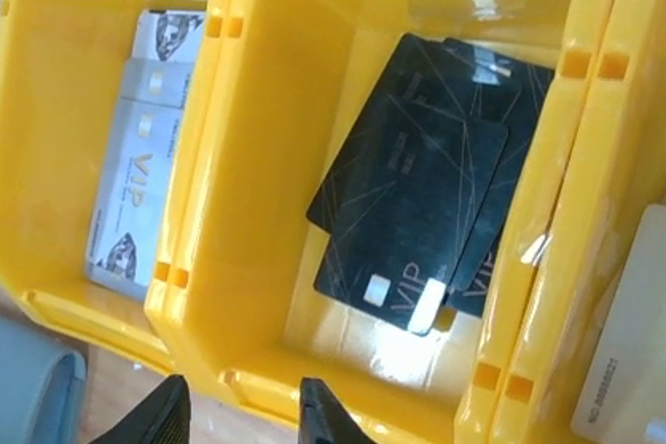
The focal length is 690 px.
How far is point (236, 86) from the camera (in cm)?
23.3
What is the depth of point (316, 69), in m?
0.267
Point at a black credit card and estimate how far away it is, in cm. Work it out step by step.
Position in the image: (430, 153)
Endpoints: (376, 315), (441, 112)
Apparent size = √((441 − 376)² + (315 − 112)²) = 213 px
Real size ≈ 8.2 cm
Depth = focal length × real size / apparent size = 690 × 8.2 / 213 = 26.6 cm
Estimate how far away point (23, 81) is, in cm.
29.8
